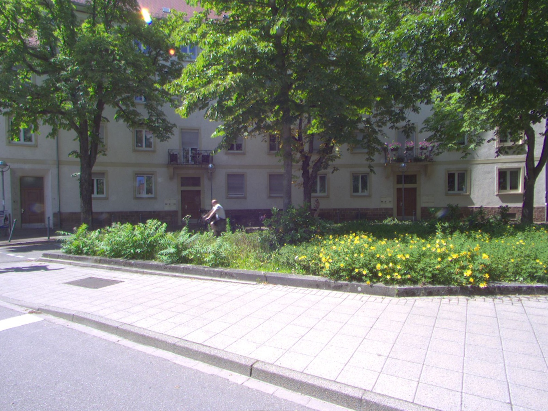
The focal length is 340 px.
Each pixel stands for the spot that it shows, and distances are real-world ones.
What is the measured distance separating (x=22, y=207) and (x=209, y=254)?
1801 centimetres

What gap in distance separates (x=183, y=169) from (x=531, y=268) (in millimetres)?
20713

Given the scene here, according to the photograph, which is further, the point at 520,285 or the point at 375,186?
the point at 375,186

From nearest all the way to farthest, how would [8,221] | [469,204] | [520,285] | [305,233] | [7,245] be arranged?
[520,285] < [305,233] < [7,245] < [8,221] < [469,204]

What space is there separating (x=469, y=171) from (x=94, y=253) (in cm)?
2333

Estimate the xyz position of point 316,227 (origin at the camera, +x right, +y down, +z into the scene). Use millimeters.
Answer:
(1031, 517, 8220)

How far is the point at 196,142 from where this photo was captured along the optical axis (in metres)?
23.4

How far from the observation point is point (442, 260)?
17.5 feet

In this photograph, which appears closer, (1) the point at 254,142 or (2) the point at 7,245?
(2) the point at 7,245

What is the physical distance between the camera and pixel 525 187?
22.4 meters

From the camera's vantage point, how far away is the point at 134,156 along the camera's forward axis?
21884 millimetres

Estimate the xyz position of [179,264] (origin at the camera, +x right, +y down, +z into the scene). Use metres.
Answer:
(-2.10, 1.25, 7.34)

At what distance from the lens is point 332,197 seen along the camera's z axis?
80.7ft

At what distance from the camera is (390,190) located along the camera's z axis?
79.9 feet

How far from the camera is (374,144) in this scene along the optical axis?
19.8 m

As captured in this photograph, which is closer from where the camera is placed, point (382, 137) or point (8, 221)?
point (8, 221)

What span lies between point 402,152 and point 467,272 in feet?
68.5

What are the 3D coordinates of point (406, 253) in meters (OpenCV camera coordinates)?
(2.02, 0.71, 5.22)

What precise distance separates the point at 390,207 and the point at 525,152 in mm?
8750

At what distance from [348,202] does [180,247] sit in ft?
60.5

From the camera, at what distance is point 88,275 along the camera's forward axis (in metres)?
7.39

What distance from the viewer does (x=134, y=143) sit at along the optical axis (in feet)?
71.8

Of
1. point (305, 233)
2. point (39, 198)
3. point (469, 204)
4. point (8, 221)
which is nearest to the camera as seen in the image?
point (305, 233)
